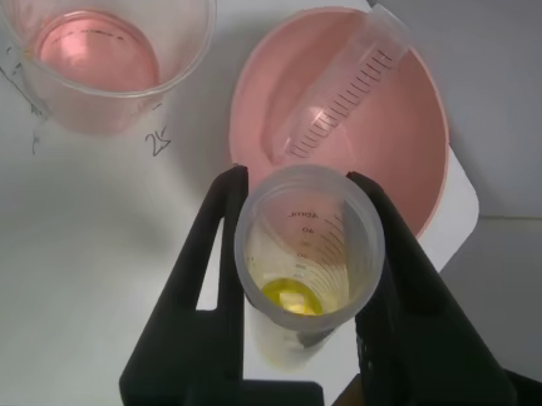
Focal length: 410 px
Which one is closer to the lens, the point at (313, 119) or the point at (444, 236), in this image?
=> the point at (313, 119)
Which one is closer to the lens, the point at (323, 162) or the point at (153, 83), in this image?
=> the point at (153, 83)
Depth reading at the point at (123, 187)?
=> 24.7 cm
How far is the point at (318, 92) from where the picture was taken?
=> 24.7 cm
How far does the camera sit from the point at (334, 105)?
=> 24.7 cm
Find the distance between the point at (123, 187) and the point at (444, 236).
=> 27.7 cm
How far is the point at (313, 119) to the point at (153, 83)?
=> 10.3 cm
